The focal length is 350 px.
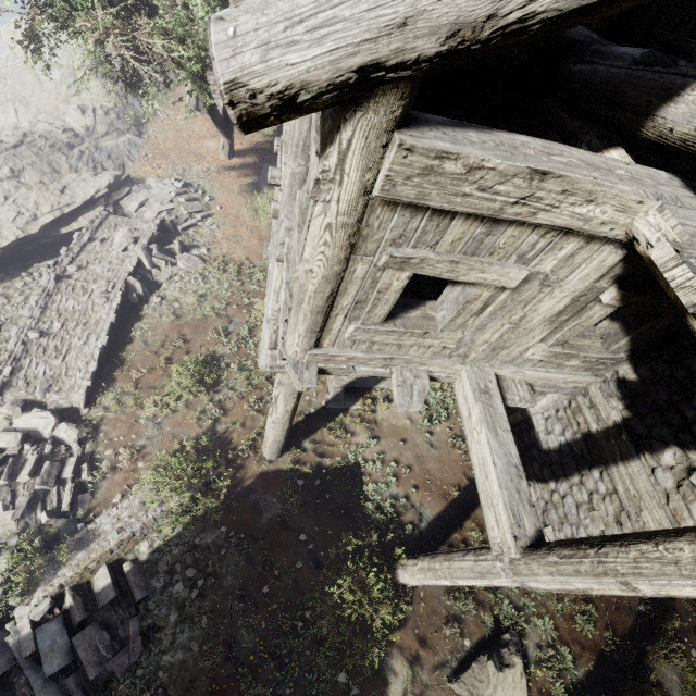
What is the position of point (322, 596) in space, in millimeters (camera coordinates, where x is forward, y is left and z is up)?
(6227, 457, -4446)

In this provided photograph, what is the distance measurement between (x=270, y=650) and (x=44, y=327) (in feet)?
29.7

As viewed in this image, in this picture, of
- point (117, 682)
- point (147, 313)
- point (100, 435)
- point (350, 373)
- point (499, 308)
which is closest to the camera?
point (499, 308)

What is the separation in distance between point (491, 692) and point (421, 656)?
112 centimetres

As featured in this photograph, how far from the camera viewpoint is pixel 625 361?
4941 mm

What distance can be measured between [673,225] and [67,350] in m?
11.3

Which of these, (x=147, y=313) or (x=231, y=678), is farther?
(x=147, y=313)

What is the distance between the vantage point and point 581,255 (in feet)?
10.2

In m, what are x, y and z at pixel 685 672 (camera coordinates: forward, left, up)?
(6.28, -6.09, -5.86)

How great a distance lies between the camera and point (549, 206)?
2.58 m

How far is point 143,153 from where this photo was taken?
595 inches

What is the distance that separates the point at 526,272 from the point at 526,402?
8.03ft

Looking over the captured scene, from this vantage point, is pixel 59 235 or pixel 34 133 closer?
pixel 59 235

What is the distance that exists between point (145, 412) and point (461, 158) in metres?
8.73

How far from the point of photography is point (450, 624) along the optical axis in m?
6.20

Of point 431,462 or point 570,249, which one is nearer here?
point 570,249

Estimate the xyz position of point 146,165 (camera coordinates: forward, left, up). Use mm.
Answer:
(14602, 8464, 7643)

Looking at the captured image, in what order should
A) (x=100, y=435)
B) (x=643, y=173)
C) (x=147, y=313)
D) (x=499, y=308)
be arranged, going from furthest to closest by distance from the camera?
1. (x=147, y=313)
2. (x=100, y=435)
3. (x=499, y=308)
4. (x=643, y=173)

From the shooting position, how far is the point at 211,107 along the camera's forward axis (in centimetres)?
1326

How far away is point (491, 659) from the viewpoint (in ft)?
18.2

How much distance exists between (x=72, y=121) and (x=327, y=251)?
18611mm

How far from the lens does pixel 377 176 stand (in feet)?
7.78

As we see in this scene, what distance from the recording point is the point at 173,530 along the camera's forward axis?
253 inches
